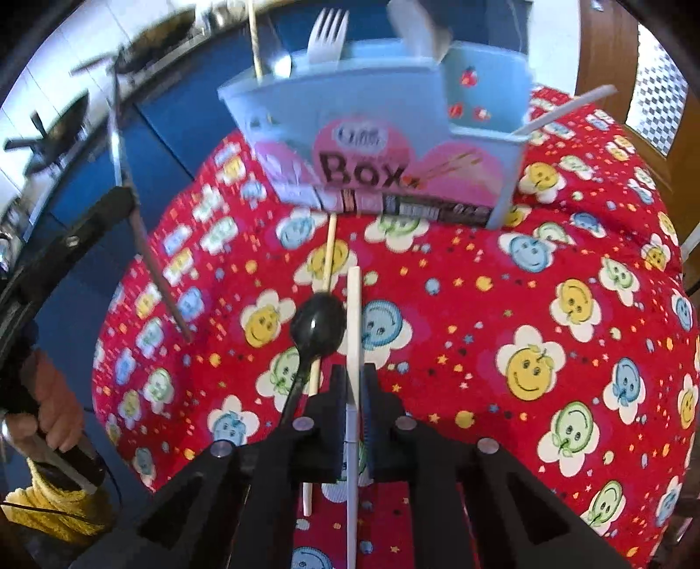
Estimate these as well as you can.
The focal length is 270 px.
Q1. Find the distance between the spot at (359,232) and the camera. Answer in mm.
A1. approx. 177 mm

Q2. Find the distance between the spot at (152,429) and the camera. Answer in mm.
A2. approx. 159 mm

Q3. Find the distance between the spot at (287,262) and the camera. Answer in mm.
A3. approx. 184 mm

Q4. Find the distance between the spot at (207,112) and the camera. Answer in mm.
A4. approx. 473 mm

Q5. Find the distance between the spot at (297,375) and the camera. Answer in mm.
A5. approx. 145 mm

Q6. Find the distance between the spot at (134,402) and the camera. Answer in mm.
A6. approx. 174 mm

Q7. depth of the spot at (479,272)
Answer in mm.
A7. approx. 143 mm

